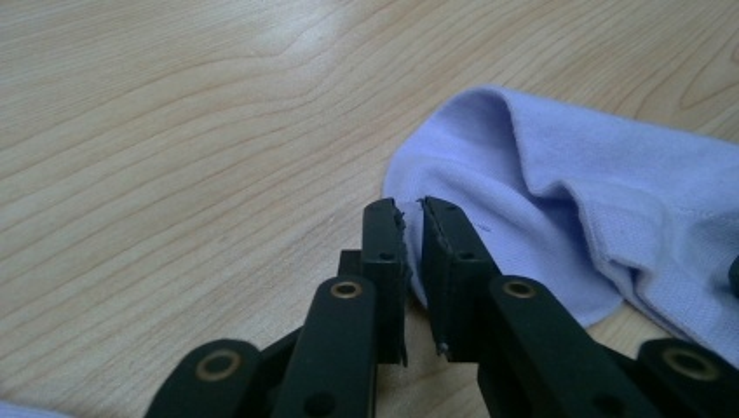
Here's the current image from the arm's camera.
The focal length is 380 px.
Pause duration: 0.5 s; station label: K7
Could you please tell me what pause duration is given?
The pause duration given is 0.5 s.

What's the length of the vector from the point at column 556, row 201 to the surface at column 122, row 384?
12.0 cm.

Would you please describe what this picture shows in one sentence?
A black two-fingered gripper is positioned over a crumpled lavender piece of fabric on a light wood-grain surface.

what is distance between the surface at column 128, row 342 and the surface at column 619, row 103
18.9 cm.

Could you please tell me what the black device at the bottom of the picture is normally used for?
It is normally used for gripping and picking up objects.

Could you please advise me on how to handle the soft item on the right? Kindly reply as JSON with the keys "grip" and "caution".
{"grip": "pinch a fold gently and lift slowly", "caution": "avoid snagging or pulling hard on the material"}

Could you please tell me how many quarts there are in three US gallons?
There are 12 quarts in three US gallons.

